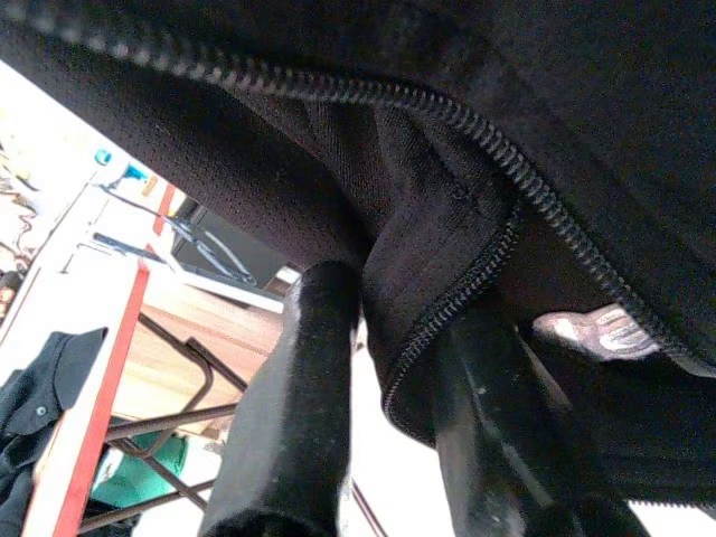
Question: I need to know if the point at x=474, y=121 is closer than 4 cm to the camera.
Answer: No

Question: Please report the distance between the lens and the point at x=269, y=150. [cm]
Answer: Roughly 8.7 cm

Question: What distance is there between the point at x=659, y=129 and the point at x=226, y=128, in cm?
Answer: Roughly 7.0 cm

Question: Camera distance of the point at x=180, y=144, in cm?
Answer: Roughly 8.1 cm

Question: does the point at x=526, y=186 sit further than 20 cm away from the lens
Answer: No

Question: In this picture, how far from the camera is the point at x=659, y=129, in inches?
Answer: Roughly 2.5 in

